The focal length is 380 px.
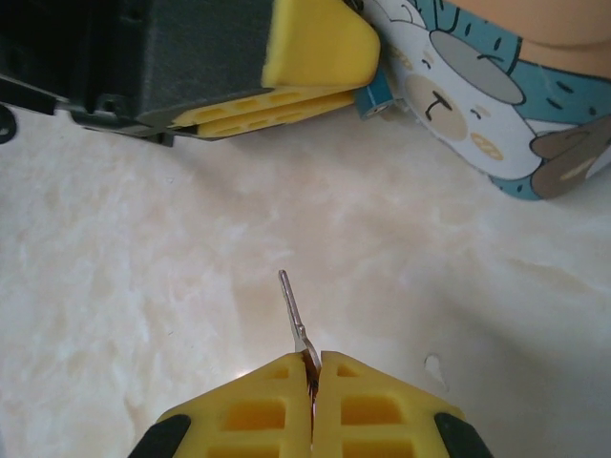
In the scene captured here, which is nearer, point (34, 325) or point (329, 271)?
point (329, 271)

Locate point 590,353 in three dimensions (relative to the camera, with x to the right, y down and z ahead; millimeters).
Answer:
(82, 35, 107)

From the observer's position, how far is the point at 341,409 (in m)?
0.07

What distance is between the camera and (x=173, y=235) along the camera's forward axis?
0.21 metres

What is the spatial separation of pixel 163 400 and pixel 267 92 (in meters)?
0.14

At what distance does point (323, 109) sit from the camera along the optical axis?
0.14 meters

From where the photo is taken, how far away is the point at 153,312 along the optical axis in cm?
19.4

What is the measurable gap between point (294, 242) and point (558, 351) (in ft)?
0.34

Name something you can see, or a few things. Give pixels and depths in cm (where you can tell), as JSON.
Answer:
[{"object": "padlock", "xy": [374, 95], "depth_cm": 12.1}, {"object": "small metal key", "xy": [291, 305]}, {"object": "tin", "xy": [496, 106], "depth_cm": 9.8}]

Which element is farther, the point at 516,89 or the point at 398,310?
the point at 398,310

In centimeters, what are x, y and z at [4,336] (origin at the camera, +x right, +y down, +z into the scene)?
(-20.3, 7.0, 25.0)

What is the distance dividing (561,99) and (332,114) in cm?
11.7

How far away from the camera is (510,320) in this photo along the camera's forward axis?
0.12m

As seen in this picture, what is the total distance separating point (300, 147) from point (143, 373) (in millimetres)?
135

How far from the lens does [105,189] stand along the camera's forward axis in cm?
25.8

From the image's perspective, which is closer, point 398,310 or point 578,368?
point 578,368

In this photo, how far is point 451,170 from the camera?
0.483ft

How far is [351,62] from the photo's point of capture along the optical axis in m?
0.11
